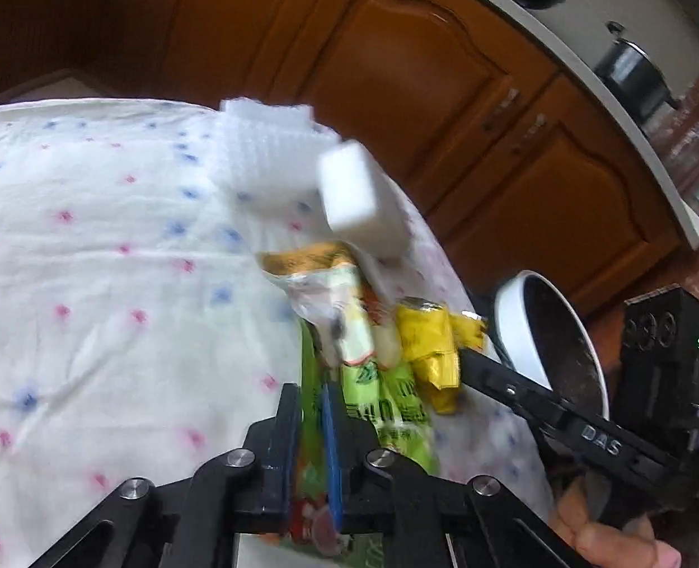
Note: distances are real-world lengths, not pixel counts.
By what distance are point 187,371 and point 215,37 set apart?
0.83 metres

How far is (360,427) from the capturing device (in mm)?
95

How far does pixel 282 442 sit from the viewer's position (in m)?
0.08

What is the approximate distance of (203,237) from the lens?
17.6 cm

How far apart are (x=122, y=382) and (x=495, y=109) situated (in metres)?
0.67

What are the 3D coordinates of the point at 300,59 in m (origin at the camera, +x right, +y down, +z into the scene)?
(-0.087, -0.475, 0.613)

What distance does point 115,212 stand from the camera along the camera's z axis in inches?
6.03

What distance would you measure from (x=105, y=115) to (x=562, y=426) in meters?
0.44

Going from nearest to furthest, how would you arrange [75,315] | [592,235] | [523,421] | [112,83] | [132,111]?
1. [75,315]
2. [523,421]
3. [132,111]
4. [592,235]
5. [112,83]

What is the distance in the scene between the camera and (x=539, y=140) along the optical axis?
54.2cm

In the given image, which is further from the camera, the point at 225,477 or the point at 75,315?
the point at 75,315

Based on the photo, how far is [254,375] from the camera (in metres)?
0.15

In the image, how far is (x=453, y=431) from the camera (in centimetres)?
19.3

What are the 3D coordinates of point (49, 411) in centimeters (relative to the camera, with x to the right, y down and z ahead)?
(-11.6, 4.9, 9.0)

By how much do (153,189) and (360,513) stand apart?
19.4cm

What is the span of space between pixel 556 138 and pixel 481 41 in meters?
0.22

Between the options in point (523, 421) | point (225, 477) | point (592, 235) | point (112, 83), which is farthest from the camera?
point (112, 83)

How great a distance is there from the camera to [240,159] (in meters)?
0.18

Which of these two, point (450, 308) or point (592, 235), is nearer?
point (450, 308)

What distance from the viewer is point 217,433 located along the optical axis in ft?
0.41

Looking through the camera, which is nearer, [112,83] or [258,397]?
[258,397]

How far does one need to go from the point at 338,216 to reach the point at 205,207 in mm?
81

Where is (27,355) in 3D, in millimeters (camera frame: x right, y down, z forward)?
(-132, 28, 94)
